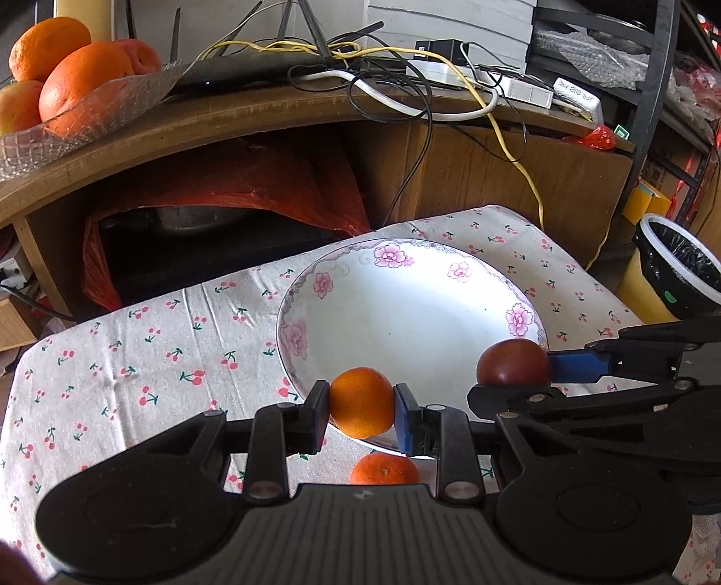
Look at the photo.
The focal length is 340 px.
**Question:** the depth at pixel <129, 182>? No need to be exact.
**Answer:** about 289 mm

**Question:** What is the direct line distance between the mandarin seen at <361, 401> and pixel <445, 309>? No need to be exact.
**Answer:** about 142 mm

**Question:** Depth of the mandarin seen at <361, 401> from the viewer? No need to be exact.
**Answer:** about 136 mm

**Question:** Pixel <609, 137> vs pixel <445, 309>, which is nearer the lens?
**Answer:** pixel <445, 309>

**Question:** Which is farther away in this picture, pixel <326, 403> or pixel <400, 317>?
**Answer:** pixel <400, 317>

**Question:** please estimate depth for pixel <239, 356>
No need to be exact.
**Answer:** about 218 mm

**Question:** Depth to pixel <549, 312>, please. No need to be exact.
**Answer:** about 269 mm

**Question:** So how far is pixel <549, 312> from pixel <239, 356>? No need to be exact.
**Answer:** about 260 mm

